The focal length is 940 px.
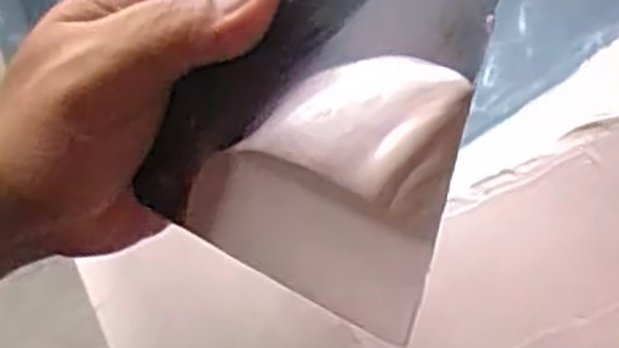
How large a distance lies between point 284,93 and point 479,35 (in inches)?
2.33

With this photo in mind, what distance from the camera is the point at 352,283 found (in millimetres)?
273

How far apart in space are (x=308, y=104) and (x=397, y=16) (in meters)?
0.035

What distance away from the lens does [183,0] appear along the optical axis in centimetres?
26.5

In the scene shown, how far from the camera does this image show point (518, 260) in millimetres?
340

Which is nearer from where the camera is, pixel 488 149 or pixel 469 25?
pixel 469 25

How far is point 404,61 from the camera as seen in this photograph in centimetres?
25.4

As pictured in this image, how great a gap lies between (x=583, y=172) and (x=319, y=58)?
0.384ft

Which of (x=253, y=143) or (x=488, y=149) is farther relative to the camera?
(x=488, y=149)

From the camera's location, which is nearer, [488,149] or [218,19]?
[218,19]

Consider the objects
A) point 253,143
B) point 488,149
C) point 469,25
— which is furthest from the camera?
point 488,149

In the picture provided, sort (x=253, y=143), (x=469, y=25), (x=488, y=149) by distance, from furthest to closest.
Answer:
(x=488, y=149) > (x=253, y=143) > (x=469, y=25)

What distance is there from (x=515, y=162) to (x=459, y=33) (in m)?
0.114

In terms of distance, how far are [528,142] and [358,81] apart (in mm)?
114

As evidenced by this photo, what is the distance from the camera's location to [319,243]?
275 mm

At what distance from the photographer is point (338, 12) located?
10.25 inches

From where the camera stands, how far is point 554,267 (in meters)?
0.331

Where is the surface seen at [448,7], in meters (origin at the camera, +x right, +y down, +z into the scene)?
(0.037, -0.044, 0.246)

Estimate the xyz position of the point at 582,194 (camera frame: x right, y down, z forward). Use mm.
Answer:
(96, 7, 327)

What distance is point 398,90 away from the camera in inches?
9.92

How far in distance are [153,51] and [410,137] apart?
0.246ft

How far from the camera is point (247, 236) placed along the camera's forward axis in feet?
0.939

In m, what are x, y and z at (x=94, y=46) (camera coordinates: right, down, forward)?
(-0.060, -0.036, 0.266)
